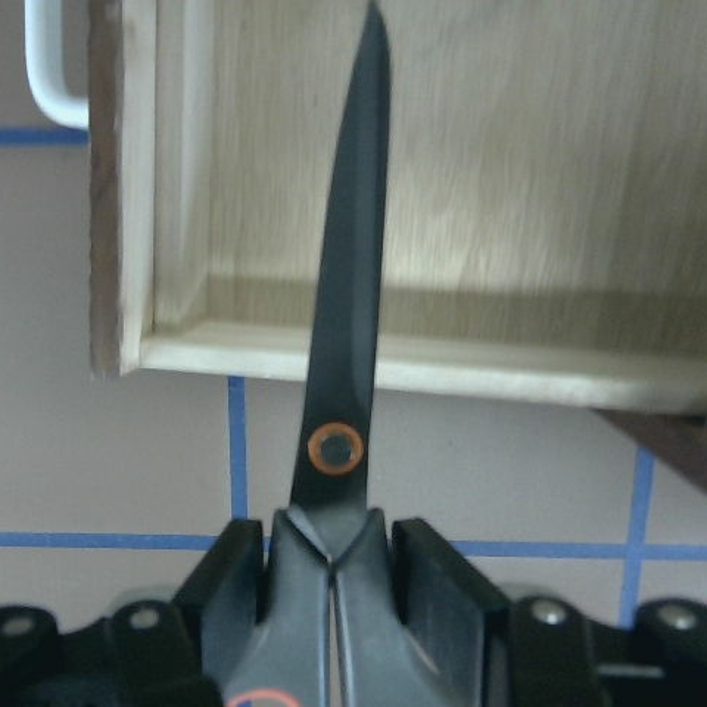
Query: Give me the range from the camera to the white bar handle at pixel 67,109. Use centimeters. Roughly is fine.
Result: 24 centimeters
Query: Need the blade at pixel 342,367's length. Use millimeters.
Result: 104 millimeters
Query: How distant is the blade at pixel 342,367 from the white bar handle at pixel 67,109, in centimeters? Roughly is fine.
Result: 16 centimeters
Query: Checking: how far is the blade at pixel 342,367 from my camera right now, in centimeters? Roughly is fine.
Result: 14 centimeters
